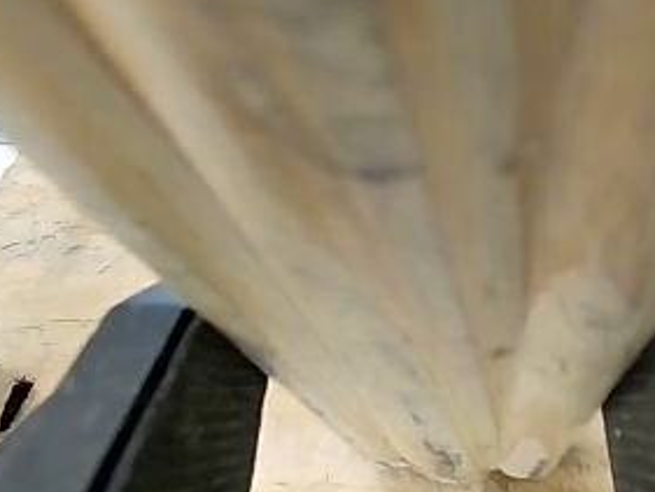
1. Tell me the distance from the camera to the surface at (490,360).
Its depth is about 0.069 m.
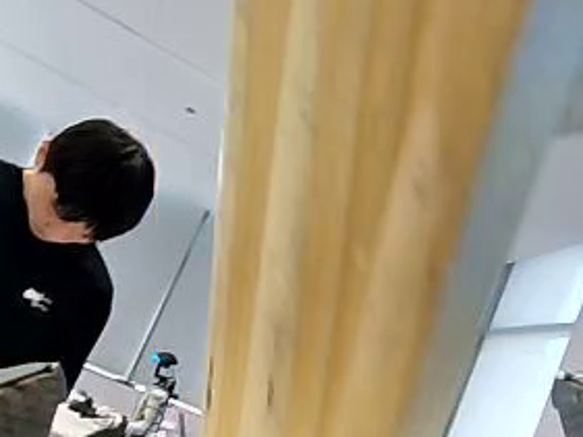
2. Tell me the distance from the camera to the surface at (318,197).
Its depth is about 0.077 m.
